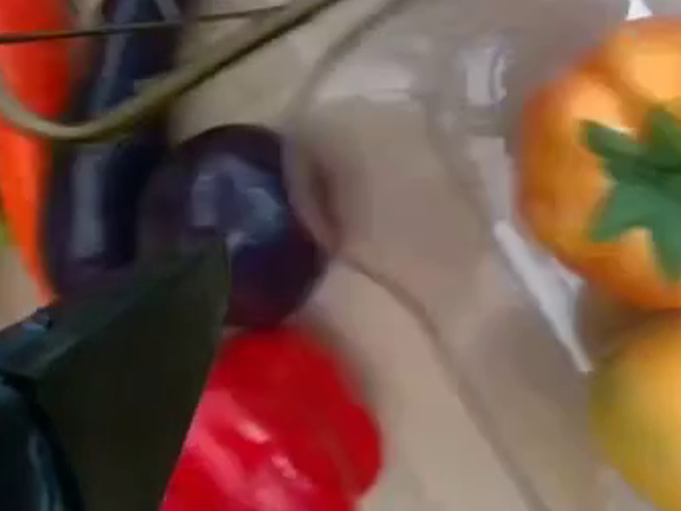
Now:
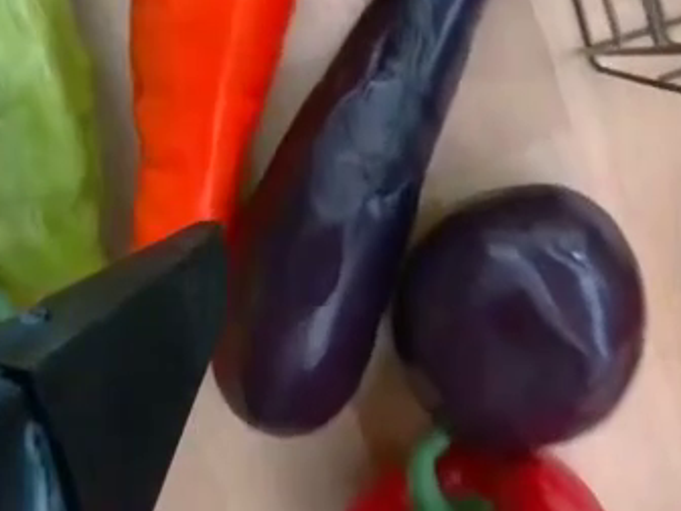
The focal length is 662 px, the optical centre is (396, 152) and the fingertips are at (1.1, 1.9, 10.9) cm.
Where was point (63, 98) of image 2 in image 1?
out of view
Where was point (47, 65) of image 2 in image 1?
out of view
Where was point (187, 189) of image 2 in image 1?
[9, 161]
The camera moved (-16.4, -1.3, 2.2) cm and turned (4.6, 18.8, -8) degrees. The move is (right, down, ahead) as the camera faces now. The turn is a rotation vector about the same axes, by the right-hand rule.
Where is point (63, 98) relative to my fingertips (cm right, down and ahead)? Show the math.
In image 1: out of view, so can't triangulate
Depth by eye ~ 14.9 cm
Right of the camera = (x - centre x) * depth / focal length = (63 - 396) * 14.9 / 662 = -7.5 cm
Down from the camera = (y - centre y) * depth / focal length = (98 - 152) * 14.9 / 662 = -1.2 cm
Offset = (right, down, depth) - fingertips = (-7.5, -1.2, 14.9) - (1.1, 1.9, 10.9) = (-8.6, -3.1, 4.0) cm
Between the fingers? no
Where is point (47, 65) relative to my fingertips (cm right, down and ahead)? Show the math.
In image 1: out of view, so can't triangulate
Depth by eye ~ 14.6 cm
Right of the camera = (x - centre x) * depth / focal length = (47 - 396) * 14.6 / 662 = -7.7 cm
Down from the camera = (y - centre y) * depth / focal length = (65 - 152) * 14.6 / 662 = -1.9 cm
Offset = (right, down, depth) - fingertips = (-7.7, -1.9, 14.6) - (1.1, 1.9, 10.9) = (-8.8, -3.8, 3.7) cm
Between the fingers? no
